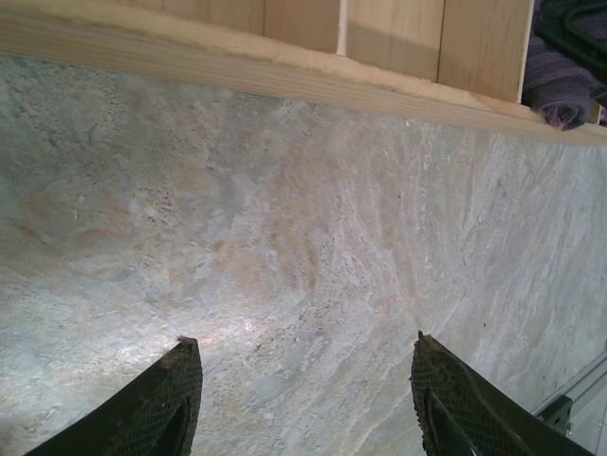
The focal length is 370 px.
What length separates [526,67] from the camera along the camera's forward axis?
7.01 inches

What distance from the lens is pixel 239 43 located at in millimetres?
90

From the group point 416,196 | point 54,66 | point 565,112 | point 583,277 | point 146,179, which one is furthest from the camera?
point 583,277

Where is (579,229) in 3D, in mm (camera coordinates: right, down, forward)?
(293, 0, 389)

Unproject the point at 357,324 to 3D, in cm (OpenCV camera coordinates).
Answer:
(3.1, 5.3, 20.9)

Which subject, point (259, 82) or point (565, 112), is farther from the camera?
point (565, 112)

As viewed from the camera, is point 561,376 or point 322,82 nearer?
point 322,82

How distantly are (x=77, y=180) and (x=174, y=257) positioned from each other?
0.139 ft

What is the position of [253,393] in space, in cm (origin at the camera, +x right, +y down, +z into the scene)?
(-2.3, 7.8, 17.6)

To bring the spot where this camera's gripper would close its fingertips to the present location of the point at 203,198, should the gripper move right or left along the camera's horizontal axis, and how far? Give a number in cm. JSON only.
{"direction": "left", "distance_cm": 4.0}

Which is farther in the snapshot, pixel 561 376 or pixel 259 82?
pixel 561 376

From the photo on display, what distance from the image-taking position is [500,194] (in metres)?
0.278

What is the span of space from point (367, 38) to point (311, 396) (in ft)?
0.598

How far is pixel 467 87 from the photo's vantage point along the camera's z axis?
19.2 centimetres

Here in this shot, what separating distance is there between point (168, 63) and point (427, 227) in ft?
0.584

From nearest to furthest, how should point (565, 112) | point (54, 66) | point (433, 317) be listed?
point (54, 66) < point (565, 112) < point (433, 317)

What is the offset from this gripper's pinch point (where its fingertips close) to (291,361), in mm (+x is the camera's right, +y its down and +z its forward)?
(-7, 33, 91)

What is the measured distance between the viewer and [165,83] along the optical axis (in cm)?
12.9

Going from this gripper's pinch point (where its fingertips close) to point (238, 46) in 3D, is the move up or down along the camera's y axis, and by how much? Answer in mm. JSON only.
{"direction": "up", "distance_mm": 78}

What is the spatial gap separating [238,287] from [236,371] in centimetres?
4.0

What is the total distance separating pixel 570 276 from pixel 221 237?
1.347 ft

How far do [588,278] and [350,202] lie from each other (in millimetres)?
407

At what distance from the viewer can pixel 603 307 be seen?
495 mm

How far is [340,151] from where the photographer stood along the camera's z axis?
7.09 inches

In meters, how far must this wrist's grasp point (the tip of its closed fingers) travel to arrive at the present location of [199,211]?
0.075

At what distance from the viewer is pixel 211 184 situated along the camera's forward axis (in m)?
0.145

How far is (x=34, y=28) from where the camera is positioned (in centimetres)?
7.8
